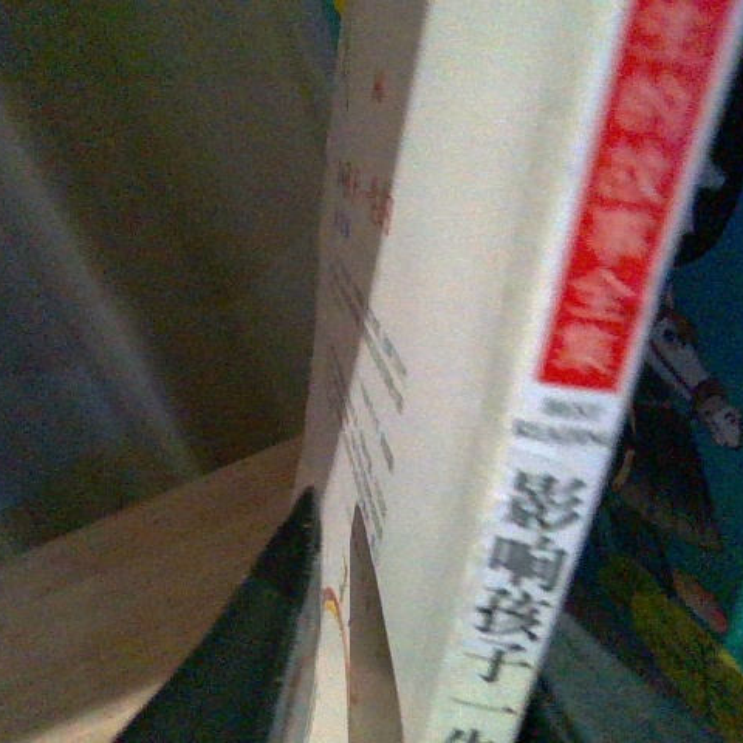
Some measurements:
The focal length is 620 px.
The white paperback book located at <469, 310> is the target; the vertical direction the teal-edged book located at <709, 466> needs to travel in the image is up.
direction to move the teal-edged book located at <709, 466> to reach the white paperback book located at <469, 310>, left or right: left
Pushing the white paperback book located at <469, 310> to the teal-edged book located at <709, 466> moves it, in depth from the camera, farther
